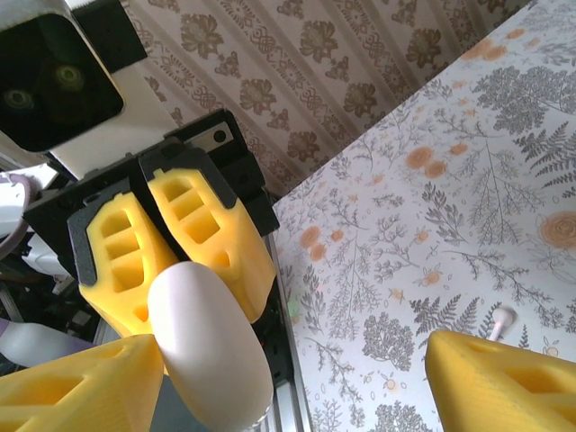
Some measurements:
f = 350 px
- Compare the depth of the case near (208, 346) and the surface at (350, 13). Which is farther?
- The surface at (350, 13)
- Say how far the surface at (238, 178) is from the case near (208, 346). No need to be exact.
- 4 inches
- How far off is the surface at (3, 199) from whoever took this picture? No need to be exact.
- 12 inches
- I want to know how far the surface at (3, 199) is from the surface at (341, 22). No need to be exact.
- 21 inches
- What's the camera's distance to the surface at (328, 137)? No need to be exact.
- 28 inches
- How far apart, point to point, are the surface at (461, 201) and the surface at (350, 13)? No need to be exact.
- 15 inches
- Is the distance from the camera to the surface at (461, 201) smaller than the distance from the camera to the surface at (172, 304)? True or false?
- False
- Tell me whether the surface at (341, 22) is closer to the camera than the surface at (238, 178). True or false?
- False
